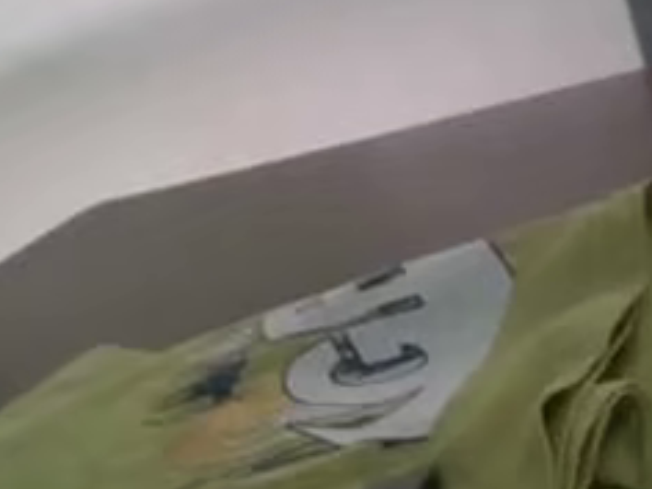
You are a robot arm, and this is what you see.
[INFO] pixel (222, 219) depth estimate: 24.6 inches
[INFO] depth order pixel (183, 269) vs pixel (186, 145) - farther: Pixel (186, 145)
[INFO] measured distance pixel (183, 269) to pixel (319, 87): 15.9 inches
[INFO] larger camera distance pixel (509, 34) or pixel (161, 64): Pixel (161, 64)
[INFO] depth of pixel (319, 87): 36.0 inches
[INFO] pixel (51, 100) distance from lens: 43.2 inches
